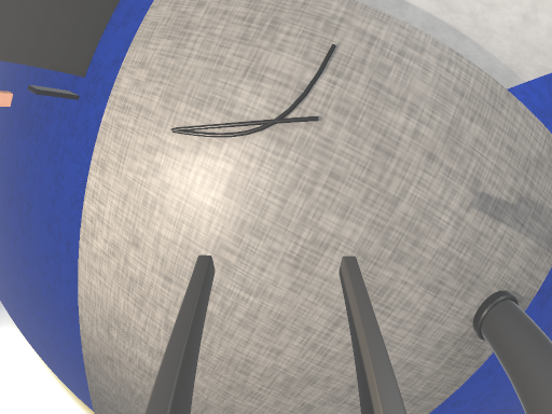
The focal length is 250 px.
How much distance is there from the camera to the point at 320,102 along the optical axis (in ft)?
0.975

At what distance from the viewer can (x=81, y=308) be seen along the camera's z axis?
0.492m

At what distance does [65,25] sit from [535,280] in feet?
6.869

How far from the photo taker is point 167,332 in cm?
42.4

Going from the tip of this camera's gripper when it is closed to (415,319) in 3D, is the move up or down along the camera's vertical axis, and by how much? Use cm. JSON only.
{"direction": "down", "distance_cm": 14.1}

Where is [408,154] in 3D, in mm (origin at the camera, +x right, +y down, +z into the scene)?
(166, -66, 285)

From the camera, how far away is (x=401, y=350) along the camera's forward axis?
1.089 ft

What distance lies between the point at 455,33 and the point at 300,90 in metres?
0.663

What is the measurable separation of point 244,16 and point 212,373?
62.5 centimetres

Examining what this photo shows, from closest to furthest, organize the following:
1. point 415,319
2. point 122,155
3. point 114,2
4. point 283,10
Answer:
point 283,10, point 415,319, point 122,155, point 114,2

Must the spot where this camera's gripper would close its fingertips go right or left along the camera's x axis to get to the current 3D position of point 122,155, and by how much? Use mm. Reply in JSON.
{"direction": "left", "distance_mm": 263}

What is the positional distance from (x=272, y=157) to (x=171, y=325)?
1.169ft

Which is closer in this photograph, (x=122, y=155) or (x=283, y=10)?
(x=283, y=10)

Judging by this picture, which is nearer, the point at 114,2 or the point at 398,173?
the point at 398,173

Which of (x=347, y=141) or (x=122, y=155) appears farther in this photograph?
(x=122, y=155)

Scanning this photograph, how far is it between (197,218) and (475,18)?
2.690 ft

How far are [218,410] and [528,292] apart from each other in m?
0.684

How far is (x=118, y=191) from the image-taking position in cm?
38.8

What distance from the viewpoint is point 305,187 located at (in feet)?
1.051

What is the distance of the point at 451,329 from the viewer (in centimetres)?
30.8

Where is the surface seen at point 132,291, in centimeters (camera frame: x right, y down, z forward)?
(-28.2, 16.6, 42.4)

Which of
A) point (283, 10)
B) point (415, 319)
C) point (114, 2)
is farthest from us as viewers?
point (114, 2)

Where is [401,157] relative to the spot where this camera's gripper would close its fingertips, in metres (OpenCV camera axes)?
(0.157, -0.091, 0.161)

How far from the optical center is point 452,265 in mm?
294

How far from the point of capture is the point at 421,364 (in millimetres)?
329

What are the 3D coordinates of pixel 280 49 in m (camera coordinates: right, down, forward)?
(0.006, -0.210, 0.293)

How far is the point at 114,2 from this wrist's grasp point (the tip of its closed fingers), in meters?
1.914
